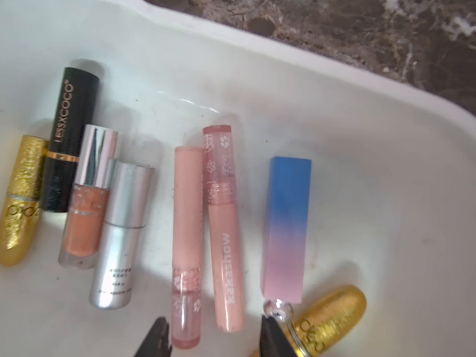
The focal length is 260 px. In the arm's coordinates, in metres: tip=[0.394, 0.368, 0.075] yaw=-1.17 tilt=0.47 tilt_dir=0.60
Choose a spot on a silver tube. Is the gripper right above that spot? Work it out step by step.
Silver tube: at (121, 238)
Going straight down, the gripper lands at: (222, 261)
Offset right in the picture ~ -0.055 m
Offset up in the picture ~ 0.011 m
Picture right, in the arm's axes = (cos(yaw), sin(yaw)) = (cos(-1.17), sin(-1.17)) = (0.390, -0.921)
Picture up, in the arm's axes = (-sin(yaw), cos(yaw)) = (0.921, 0.390)
Move = offset right * picture right + offset up * picture up = -0.055 * (0.390, -0.921) + 0.011 * (0.921, 0.390) = (-0.011, 0.055) m
Goal = tip + move = (0.394, 0.368) + (-0.011, 0.055) = (0.383, 0.423) m
Length of the move = sqrt((-0.011)**2 + 0.055**2) = 0.056 m
Lined up (within 0.02 m)? 0.056 >= 0.02, so no
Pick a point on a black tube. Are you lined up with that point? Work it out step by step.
Black tube: at (73, 130)
Going straight down, the gripper lands at: (222, 261)
Offset right in the picture ~ -0.087 m
Offset up in the picture ~ 0.067 m
Picture right, in the arm's axes = (cos(yaw), sin(yaw)) = (cos(-1.17), sin(-1.17)) = (0.390, -0.921)
Picture up, in the arm's axes = (-sin(yaw), cos(yaw)) = (0.921, 0.390)
Move = offset right * picture right + offset up * picture up = -0.087 * (0.390, -0.921) + 0.067 * (0.921, 0.390) = (0.028, 0.106) m
Goal = tip + move = (0.394, 0.368) + (0.028, 0.106) = (0.422, 0.474) m
Length of the move = sqrt(0.028**2 + 0.106**2) = 0.110 m
Lined up (within 0.02 m)? 0.110 >= 0.02, so no
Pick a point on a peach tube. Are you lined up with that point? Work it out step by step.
Peach tube: at (85, 226)
Going straight down, the gripper lands at: (222, 261)
Offset right in the picture ~ -0.077 m
Offset up in the picture ~ 0.016 m
Picture right, in the arm's axes = (cos(yaw), sin(yaw)) = (cos(-1.17), sin(-1.17)) = (0.390, -0.921)
Picture up, in the arm's axes = (-sin(yaw), cos(yaw)) = (0.921, 0.390)
Move = offset right * picture right + offset up * picture up = -0.077 * (0.390, -0.921) + 0.016 * (0.921, 0.390) = (-0.015, 0.077) m
Goal = tip + move = (0.394, 0.368) + (-0.015, 0.077) = (0.379, 0.445) m
Length of the move = sqrt((-0.015)**2 + 0.077**2) = 0.078 m
Lined up (within 0.02 m)? 0.078 >= 0.02, so no
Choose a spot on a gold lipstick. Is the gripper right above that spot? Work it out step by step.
Gold lipstick: at (326, 314)
Going straight down, the gripper lands at: (222, 261)
Offset right in the picture ~ 0.054 m
Offset up in the picture ~ -0.023 m
Picture right, in the arm's axes = (cos(yaw), sin(yaw)) = (cos(-1.17), sin(-1.17)) = (0.390, -0.921)
Picture up, in the arm's axes = (-sin(yaw), cos(yaw)) = (0.921, 0.390)
Move = offset right * picture right + offset up * picture up = 0.054 * (0.390, -0.921) + (-0.023) * (0.921, 0.390) = (0.000, -0.059) m
Goal = tip + move = (0.394, 0.368) + (0.000, -0.059) = (0.394, 0.309) m
Length of the move = sqrt(0.000**2 + (-0.059)**2) = 0.059 m
Lined up (within 0.02 m)? 0.059 >= 0.02, so no
